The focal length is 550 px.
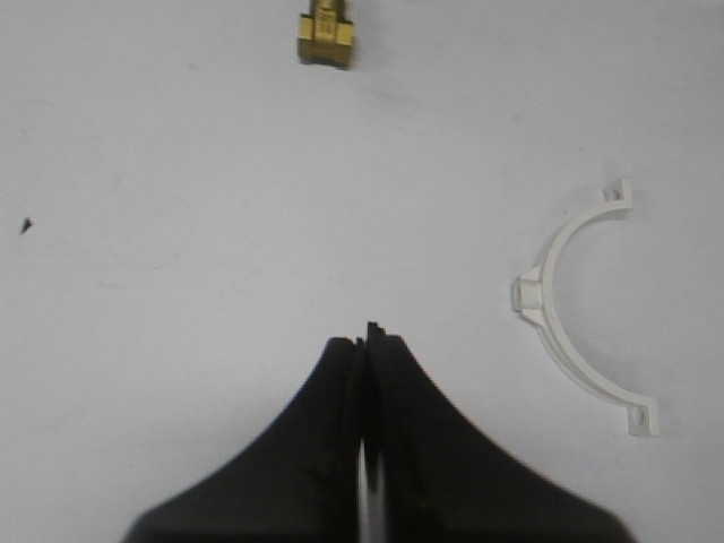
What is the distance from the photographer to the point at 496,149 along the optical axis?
1.195ft

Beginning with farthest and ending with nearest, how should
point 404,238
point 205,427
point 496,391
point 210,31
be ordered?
point 210,31
point 404,238
point 496,391
point 205,427

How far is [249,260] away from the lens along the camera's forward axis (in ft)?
1.068

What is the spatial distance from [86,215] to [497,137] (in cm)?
25.8

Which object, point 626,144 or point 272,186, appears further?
point 626,144

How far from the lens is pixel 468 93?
37.4cm

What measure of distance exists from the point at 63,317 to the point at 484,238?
24.6 cm

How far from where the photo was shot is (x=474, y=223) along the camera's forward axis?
1.141 feet

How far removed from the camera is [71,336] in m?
0.303

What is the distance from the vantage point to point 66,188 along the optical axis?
1.068 feet

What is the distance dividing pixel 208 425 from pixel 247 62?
0.225 metres

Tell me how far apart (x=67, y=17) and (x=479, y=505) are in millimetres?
397

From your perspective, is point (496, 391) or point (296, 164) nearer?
point (496, 391)

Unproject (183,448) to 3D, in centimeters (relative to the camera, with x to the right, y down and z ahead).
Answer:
(-9.4, 10.6, 29.3)

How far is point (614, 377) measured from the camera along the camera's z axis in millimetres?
328

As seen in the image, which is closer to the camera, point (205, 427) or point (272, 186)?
point (205, 427)

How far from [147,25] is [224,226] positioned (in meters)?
0.146

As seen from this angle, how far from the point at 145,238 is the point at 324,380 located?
0.253 meters

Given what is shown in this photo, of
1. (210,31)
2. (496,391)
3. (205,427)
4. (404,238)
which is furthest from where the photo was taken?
(210,31)

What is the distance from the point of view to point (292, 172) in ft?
1.130

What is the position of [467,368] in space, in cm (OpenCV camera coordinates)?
(6.1, 7.1, 32.2)

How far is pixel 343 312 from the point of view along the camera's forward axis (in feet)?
1.060

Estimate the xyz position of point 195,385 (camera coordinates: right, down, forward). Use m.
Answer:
(-0.091, 0.075, 0.303)
